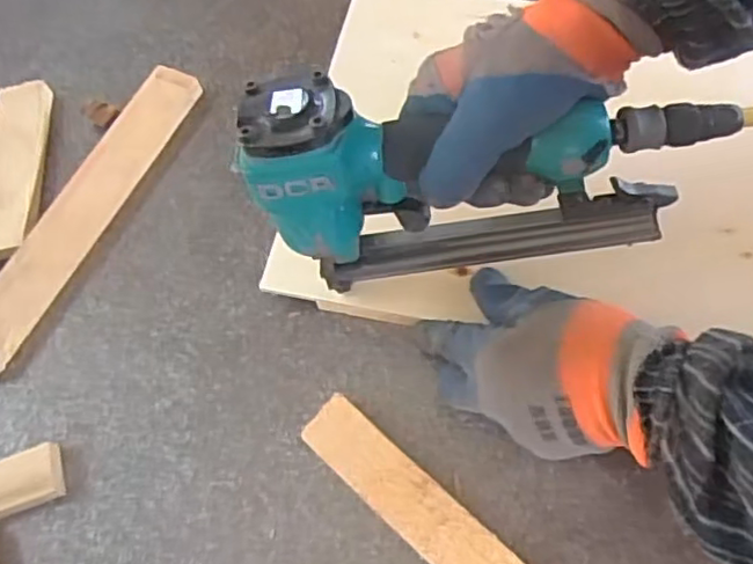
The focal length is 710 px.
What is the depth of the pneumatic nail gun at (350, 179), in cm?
41.1
